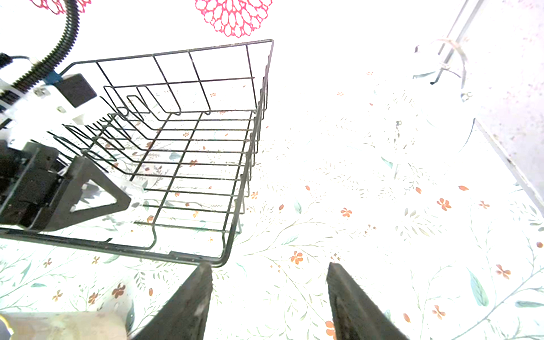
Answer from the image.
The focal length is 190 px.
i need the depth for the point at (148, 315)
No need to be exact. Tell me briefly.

0.24m or so.

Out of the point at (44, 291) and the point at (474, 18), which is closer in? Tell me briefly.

The point at (44, 291), by the look of it.

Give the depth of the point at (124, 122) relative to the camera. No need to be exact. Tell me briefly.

Somewhere near 0.46m.

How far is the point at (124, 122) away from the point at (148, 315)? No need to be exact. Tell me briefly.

~0.41m

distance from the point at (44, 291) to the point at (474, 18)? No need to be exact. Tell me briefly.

Somewhere around 0.84m.

